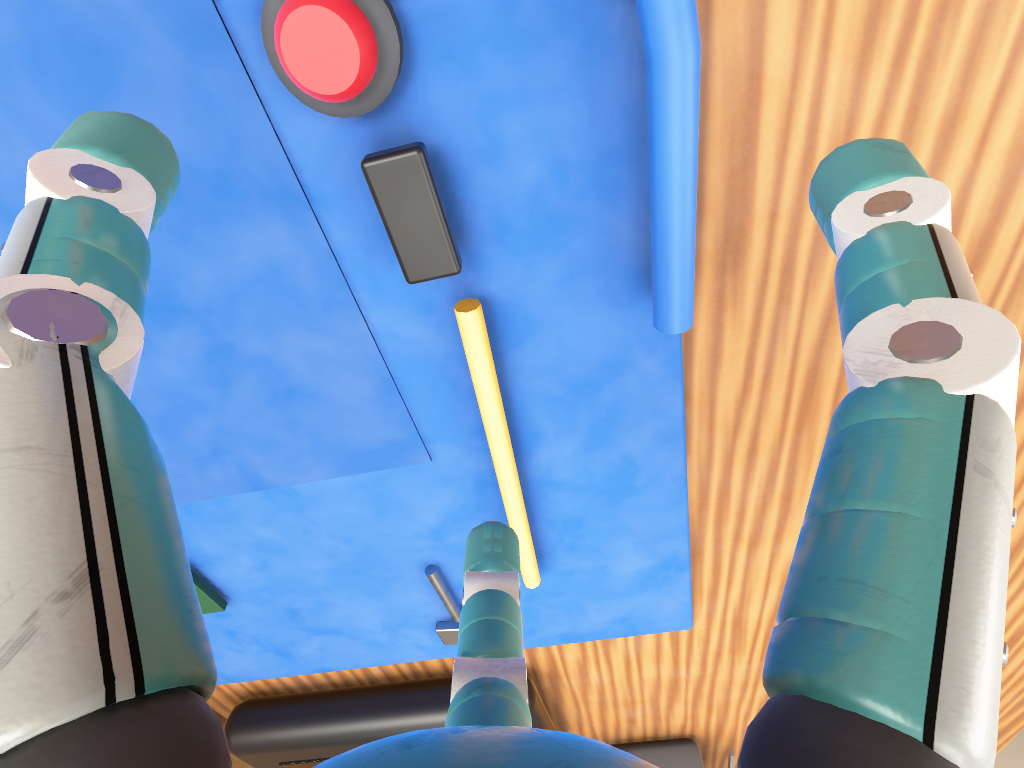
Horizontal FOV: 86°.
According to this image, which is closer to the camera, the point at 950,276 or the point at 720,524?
the point at 950,276

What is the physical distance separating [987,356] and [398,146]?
8.59 inches

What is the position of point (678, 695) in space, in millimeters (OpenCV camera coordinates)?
(198, 370, 650)

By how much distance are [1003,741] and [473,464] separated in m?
0.924

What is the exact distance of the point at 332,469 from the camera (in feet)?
1.226

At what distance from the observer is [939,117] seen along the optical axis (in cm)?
24.6

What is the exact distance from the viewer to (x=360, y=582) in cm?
46.7

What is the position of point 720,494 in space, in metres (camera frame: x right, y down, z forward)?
(0.158, 0.084, 0.414)

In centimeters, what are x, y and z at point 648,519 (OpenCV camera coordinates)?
(10.4, 10.3, 41.6)

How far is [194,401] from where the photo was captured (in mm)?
333

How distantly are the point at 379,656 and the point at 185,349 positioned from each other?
15.31 inches

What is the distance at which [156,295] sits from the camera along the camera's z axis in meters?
0.287

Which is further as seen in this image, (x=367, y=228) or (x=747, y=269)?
(x=747, y=269)

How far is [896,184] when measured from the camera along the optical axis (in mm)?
92

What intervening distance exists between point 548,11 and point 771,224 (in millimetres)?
149

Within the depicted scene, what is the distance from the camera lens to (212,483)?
1.252ft

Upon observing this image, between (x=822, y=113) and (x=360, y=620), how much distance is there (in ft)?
1.687

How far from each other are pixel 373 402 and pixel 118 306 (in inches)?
10.52

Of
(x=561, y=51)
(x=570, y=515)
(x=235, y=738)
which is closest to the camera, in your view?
(x=561, y=51)

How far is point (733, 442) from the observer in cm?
37.8

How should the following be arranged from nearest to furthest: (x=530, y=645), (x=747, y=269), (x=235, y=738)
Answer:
1. (x=747, y=269)
2. (x=530, y=645)
3. (x=235, y=738)

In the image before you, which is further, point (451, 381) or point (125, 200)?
point (451, 381)

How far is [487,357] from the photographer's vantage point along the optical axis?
0.292 m
